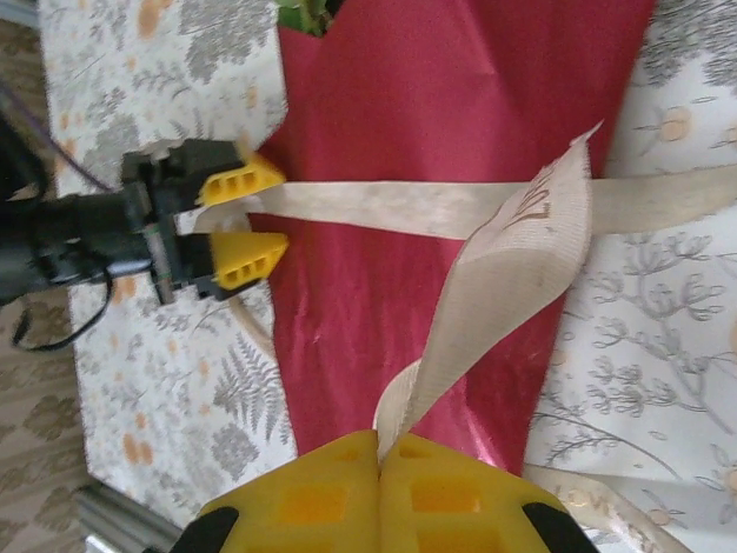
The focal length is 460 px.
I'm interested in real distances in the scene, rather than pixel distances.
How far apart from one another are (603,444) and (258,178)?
0.257 m

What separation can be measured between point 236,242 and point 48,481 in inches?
23.81

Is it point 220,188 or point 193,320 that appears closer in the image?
point 220,188

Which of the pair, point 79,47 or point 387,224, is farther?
point 79,47

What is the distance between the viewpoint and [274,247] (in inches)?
13.49

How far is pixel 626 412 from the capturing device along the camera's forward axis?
22.8cm

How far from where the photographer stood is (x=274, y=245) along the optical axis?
0.345 m

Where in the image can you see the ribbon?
(511, 248)

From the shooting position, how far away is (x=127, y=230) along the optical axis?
0.926 feet

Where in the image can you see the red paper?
(464,101)

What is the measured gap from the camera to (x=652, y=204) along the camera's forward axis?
212mm

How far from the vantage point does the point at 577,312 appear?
9.39 inches

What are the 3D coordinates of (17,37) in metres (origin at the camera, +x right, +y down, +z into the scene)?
(-0.508, -0.346, 0.664)

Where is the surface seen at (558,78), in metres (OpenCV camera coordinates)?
(0.085, -0.089, 0.204)

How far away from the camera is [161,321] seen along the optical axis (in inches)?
19.62

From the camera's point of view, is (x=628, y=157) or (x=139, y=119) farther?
(x=139, y=119)

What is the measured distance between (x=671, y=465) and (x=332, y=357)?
207mm

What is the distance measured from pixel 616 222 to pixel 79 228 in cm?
29.8

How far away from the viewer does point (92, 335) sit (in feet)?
2.016
